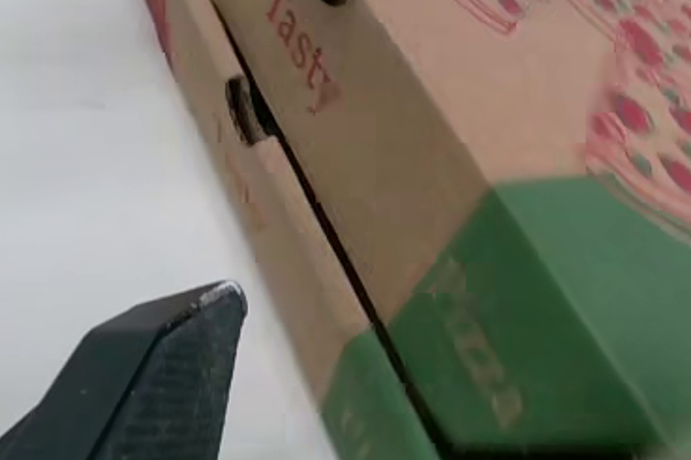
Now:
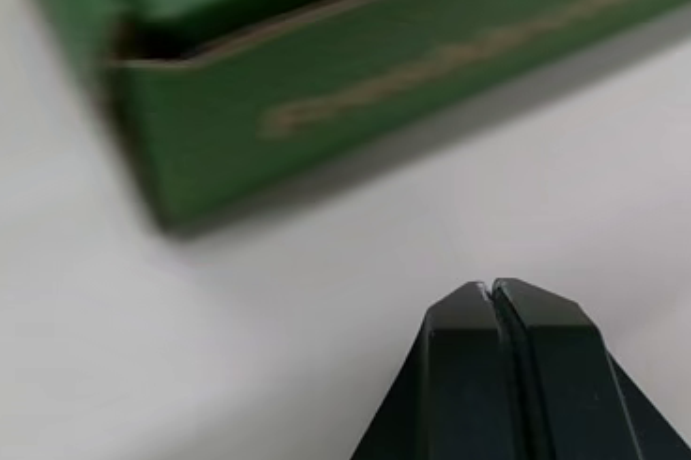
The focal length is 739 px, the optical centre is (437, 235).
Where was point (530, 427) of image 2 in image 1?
on the gripper
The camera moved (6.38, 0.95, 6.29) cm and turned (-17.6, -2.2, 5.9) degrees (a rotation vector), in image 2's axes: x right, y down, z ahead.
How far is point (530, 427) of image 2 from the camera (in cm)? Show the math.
In image 1: it moves with the camera, so can't triangulate
Depth ≈ 6.6 cm
